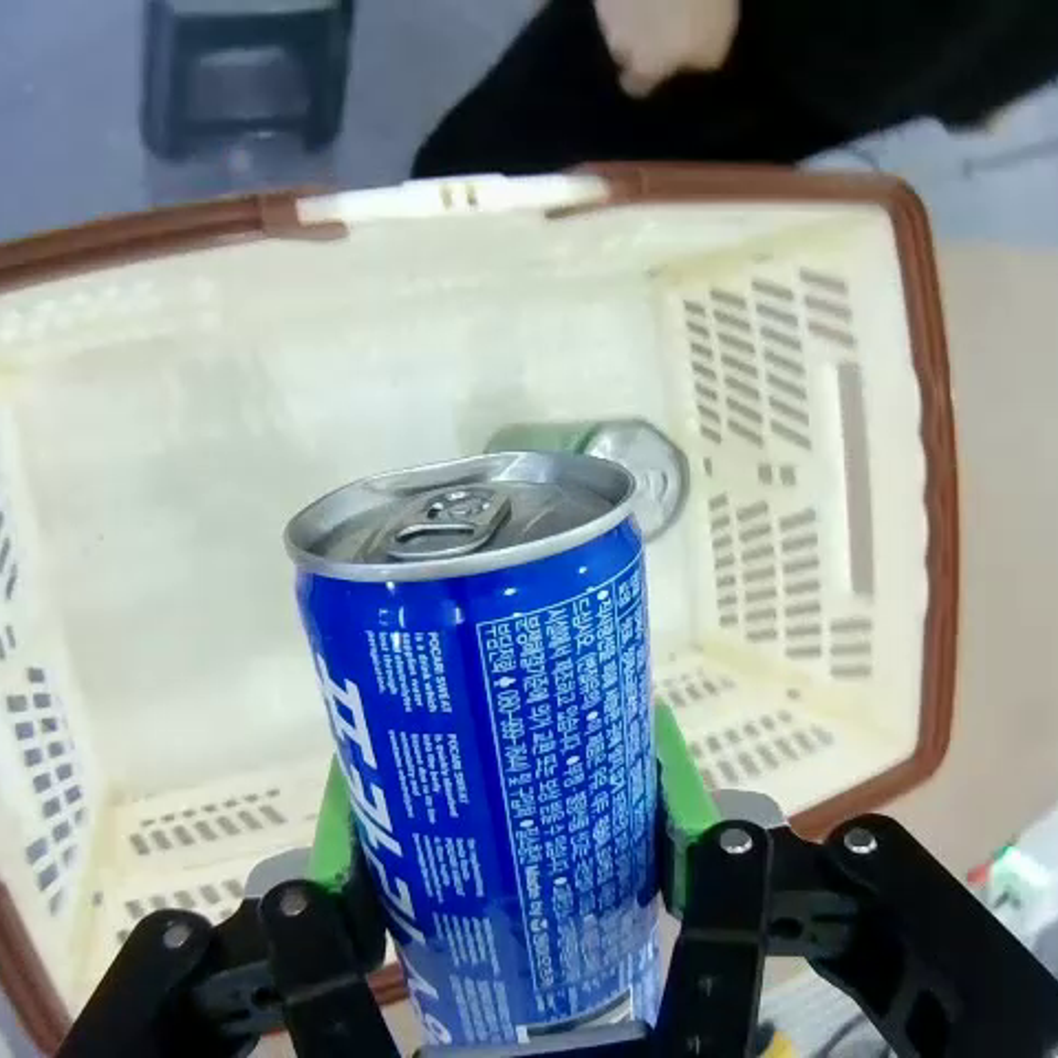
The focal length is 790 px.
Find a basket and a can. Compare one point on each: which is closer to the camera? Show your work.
Basket: at (76, 428), depth ≈ 35.9 cm
Can: at (472, 589), depth ≈ 9.4 cm
Depths: 9.4 < 35.9
Closer: can
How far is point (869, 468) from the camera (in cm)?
32.0
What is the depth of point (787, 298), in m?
0.340
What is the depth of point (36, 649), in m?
0.323
